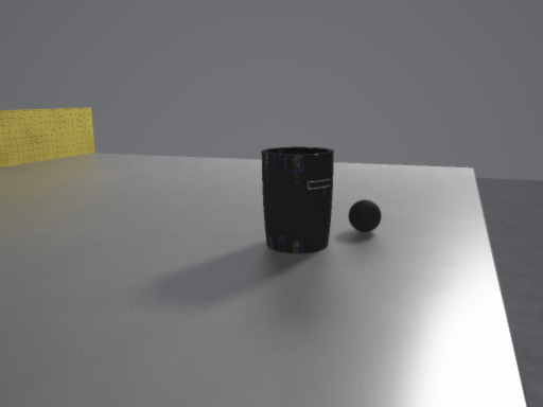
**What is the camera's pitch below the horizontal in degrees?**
13°.

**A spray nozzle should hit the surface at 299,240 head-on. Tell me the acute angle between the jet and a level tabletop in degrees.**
5°.

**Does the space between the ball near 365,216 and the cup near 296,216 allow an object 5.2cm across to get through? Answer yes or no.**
No.

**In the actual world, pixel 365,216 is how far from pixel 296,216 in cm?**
9.1cm.

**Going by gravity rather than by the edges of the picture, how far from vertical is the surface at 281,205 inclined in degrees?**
2°.

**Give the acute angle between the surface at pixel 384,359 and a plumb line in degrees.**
90°.

